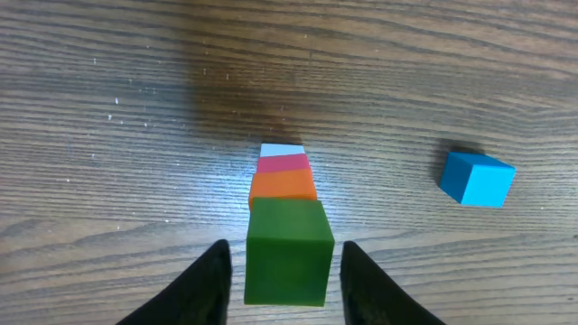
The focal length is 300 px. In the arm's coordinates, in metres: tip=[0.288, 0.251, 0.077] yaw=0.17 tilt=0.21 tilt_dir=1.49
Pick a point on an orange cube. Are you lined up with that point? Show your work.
Orange cube: at (282, 184)
Spot straight below the gripper: (288, 256)
Error right in the picture ≈ -0.001 m
Error up in the picture ≈ 0.016 m
Picture right, in the arm's axes = (cos(yaw), sin(yaw)) = (cos(0.17), sin(0.17)) = (0.986, 0.169)
Picture up, in the arm's axes = (-sin(yaw), cos(yaw)) = (-0.169, 0.986)
Move = error right * picture right + error up * picture up = -0.001 * (0.986, 0.169) + 0.016 * (-0.169, 0.986) = (-0.004, 0.016) m
Target = tip + move = (0.288, 0.251) + (-0.004, 0.016) = (0.284, 0.267) m
Distance to move = sqrt((-0.004)^2 + 0.016^2) = 0.016 m
Lined up (within 0.02 m)? 0.016 < 0.02, so yes
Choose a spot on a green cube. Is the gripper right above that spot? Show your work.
Green cube: at (288, 253)
Spot straight below the gripper: (288, 256)
Error right in the picture ≈ 0.000 m
Error up in the picture ≈ 0.010 m
Picture right, in the arm's axes = (cos(yaw), sin(yaw)) = (cos(0.17), sin(0.17)) = (0.986, 0.169)
Picture up, in the arm's axes = (-sin(yaw), cos(yaw)) = (-0.169, 0.986)
Move = error right * picture right + error up * picture up = 0.000 * (0.986, 0.169) + 0.010 * (-0.169, 0.986) = (-0.002, 0.010) m
Target = tip + move = (0.288, 0.251) + (-0.002, 0.010) = (0.286, 0.261) m
Distance to move = sqrt((-0.002)^2 + 0.010^2) = 0.010 m
Lined up (within 0.02 m)? 0.010 < 0.02, so yes
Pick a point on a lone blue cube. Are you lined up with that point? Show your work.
Lone blue cube: at (477, 177)
Spot straight below the gripper: (288, 256)
Error right in the picture ≈ 0.111 m
Error up in the picture ≈ 0.006 m
Picture right, in the arm's axes = (cos(yaw), sin(yaw)) = (cos(0.17), sin(0.17)) = (0.986, 0.169)
Picture up, in the arm's axes = (-sin(yaw), cos(yaw)) = (-0.169, 0.986)
Move = error right * picture right + error up * picture up = 0.111 * (0.986, 0.169) + 0.006 * (-0.169, 0.986) = (0.108, 0.025) m
Target = tip + move = (0.288, 0.251) + (0.108, 0.025) = (0.396, 0.276) m
Distance to move = sqrt(0.108^2 + 0.025^2) = 0.111 m
Lined up (within 0.02 m)? 0.111 >= 0.02, so no
